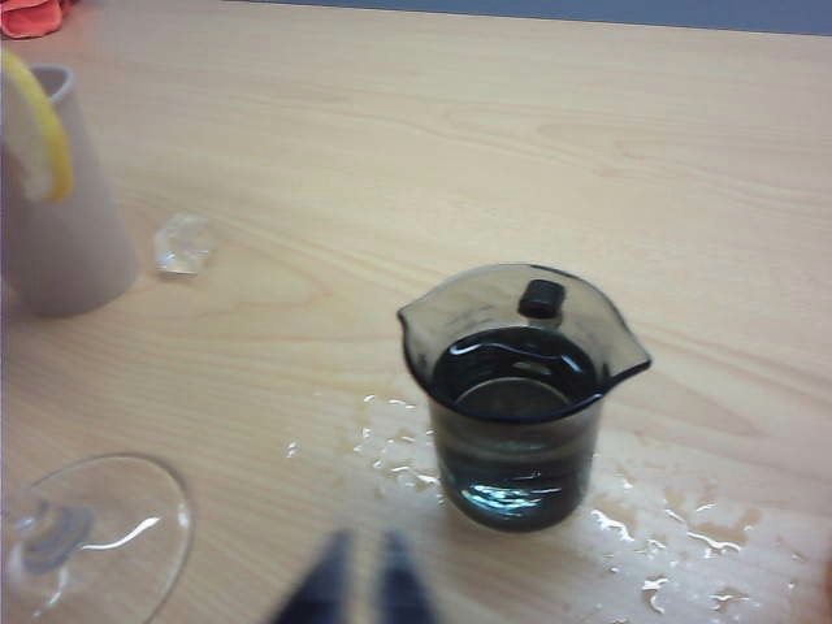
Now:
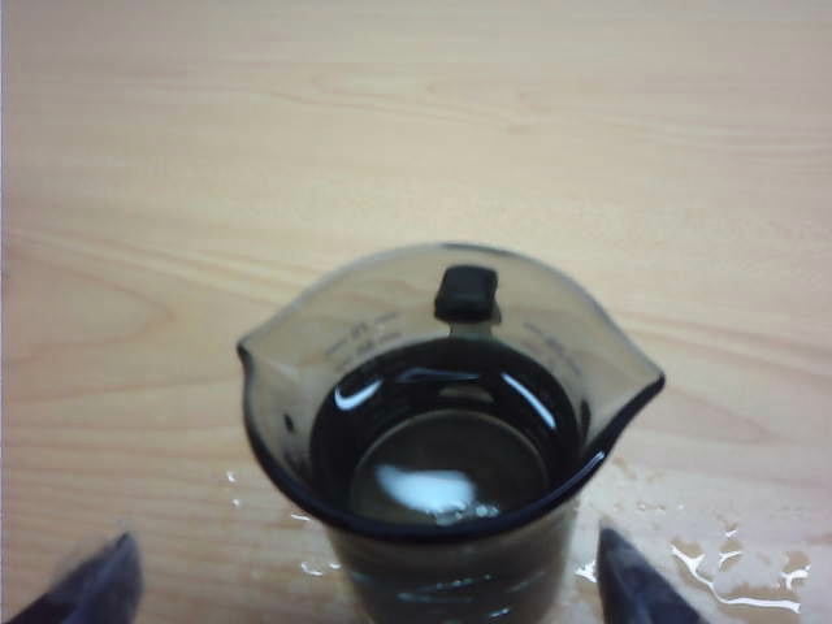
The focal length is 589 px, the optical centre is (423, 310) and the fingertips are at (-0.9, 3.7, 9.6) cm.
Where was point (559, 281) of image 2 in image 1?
[600, 298]
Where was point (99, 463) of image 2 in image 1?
[281, 385]
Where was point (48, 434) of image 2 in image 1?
[247, 363]
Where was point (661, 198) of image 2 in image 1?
[716, 242]
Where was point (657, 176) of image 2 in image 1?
[717, 223]
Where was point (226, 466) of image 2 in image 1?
[364, 397]
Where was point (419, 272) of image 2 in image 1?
[509, 282]
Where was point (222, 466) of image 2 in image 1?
[361, 397]
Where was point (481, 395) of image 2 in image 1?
[542, 369]
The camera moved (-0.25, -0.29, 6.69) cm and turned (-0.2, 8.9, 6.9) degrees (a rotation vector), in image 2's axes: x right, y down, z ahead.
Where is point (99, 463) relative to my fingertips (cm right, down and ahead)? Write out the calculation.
Match in image 1: (281, 385)
Lens distortion: small
Corrected for the turn = (281, 385) rotated by (0.2, -8.9, -6.9) degrees = (191, 410)
Disparity in x = 191 − 99 = 92 px
Pixels from centre = 191 − 423 = -232 px
Depth = (focal length × move right − pixels from centre × move ahead) / disparity = (589 × (-0.25) − (-232) × 6.69) / 92 = (-147.25 − (-1552.08)) / 92 = 1404.83 / 92 = 15.3 cm
Right of the camera = (x − centre x) × depth / focal length = (99 − 423) × 15.3 / 589 = -8.4 cm
Down from the camera = (y − centre y) × depth / focal length = (463 − 310) × 15.3 / 589 = 4.0 cm
Offset = (right, down, depth) − fingertips = (-8.4, 4.0, 15.3) − (-0.9, 3.7, 9.6) = (-7.5, 0.3, 5.7) cm
Between the fingers? no
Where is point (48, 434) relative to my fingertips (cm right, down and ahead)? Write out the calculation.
Match in image 1: (247, 363)
Lens distortion: small
Corrected for the turn = (247, 363) rotated by (0.2, -8.9, -6.9) degrees = (150, 392)
Disparity in x = 150 − 48 = 102 px
Pixels from centre = 150 − 423 = -273 px
Depth = (focal length × move right − pixels from centre × move ahead) / disparity = (589 × (-0.25) − (-273) × 6.69) / 102 = (-147.25 − (-1826.37)) / 102 = 1679.12 / 102 = 16.5 cm
Right of the camera = (x − centre x) × depth / focal length = (48 − 423) × 16.5 / 589 = -10.5 cm
Down from the camera = (y − centre y) × depth / focal length = (434 − 310) × 16.5 / 589 = 3.5 cm
Offset = (right, down, depth) − fingertips = (-10.5, 3.5, 16.5) − (-0.9, 3.7, 9.6) = (-9.6, -0.2, 6.9) cm
Between the fingers? no
